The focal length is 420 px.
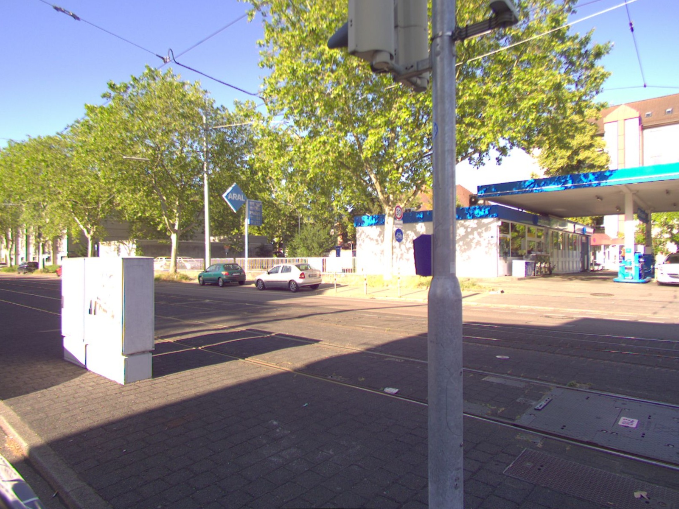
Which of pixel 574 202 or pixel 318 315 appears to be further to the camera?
pixel 574 202

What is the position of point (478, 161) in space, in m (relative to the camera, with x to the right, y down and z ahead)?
(6.96, -4.55, 21.35)

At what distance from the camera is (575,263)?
1446 inches

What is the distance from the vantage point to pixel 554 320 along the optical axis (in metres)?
9.82

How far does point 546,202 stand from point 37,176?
1710 inches

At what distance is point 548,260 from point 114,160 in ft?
106

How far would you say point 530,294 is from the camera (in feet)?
56.3

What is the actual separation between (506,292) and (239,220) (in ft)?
132

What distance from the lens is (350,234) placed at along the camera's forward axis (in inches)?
2344

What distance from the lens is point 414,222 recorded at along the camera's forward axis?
2598 cm

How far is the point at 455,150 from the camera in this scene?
1902 millimetres

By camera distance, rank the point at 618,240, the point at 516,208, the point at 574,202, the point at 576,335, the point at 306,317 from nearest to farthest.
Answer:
the point at 576,335, the point at 306,317, the point at 574,202, the point at 516,208, the point at 618,240

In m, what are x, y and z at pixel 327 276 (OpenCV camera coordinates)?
(-0.84, 1.50, 30.16)

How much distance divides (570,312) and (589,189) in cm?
1129

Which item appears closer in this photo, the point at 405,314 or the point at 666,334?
the point at 666,334

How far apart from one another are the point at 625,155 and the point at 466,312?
5002 centimetres

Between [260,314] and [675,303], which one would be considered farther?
[675,303]

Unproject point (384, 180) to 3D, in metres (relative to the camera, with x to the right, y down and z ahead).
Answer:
(2.65, -4.24, 24.86)

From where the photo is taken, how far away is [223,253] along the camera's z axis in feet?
174

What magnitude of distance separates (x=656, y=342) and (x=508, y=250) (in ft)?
62.3

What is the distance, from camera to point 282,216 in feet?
189

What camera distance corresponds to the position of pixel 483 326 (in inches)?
344

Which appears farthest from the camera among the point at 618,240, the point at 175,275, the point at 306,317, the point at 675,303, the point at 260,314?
the point at 618,240
